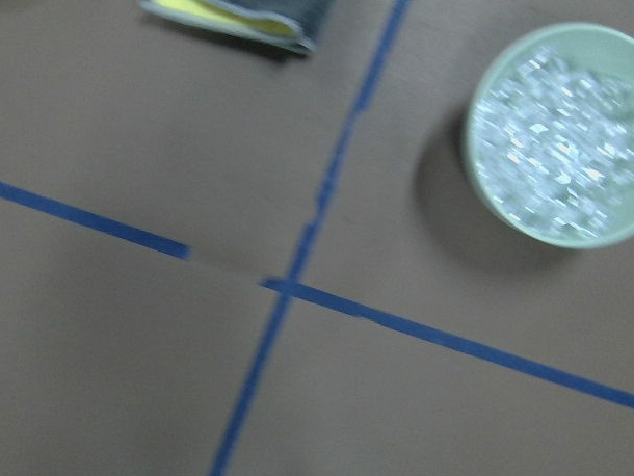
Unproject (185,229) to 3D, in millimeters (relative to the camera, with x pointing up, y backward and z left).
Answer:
(6, -321, 88)

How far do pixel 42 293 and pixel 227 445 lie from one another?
158 mm

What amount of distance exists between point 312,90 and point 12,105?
0.645ft

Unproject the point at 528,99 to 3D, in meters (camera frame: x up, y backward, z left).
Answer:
(0.094, -0.325, -0.143)

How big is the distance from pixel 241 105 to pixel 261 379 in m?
0.186

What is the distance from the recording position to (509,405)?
336 mm

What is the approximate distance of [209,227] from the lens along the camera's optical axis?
32.2 centimetres

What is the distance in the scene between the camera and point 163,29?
321mm

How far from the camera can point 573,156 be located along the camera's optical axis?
327 mm

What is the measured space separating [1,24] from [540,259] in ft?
1.303

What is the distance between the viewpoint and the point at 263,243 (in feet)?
1.066

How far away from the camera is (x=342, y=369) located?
1.077ft

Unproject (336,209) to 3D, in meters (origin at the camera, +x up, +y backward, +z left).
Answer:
(0.020, -0.328, -0.013)

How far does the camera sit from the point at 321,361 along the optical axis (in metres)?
0.327

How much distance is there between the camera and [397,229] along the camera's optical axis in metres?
0.331

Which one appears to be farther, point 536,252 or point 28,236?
point 536,252

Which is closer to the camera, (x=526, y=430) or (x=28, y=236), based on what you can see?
(x=28, y=236)

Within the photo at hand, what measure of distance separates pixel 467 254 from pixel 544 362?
0.310 feet

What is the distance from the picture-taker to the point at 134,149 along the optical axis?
1.047ft

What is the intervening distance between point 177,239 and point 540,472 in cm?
30.0
